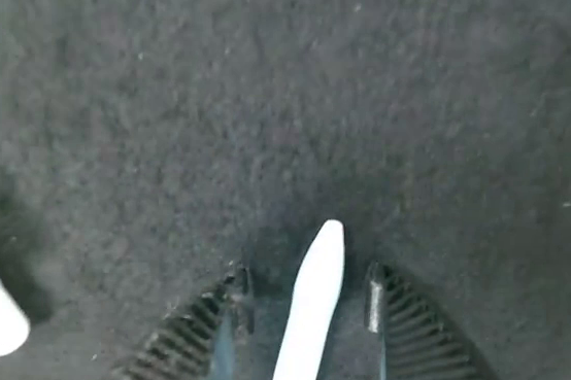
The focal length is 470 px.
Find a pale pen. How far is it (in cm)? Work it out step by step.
Pixel: (299, 360)
Edge pixels: (282, 343), (322, 353)
Size in pixels = sqrt((322 - 282)**2 + (353 - 343)**2) = 41 px
Actual size ~ 1.1 cm
Distance = focal length * actual size / size in pixels = 470 * 1.1 / 41 = 12.6 cm
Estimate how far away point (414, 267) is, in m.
0.121
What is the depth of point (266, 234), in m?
0.117
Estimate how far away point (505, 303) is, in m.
0.126
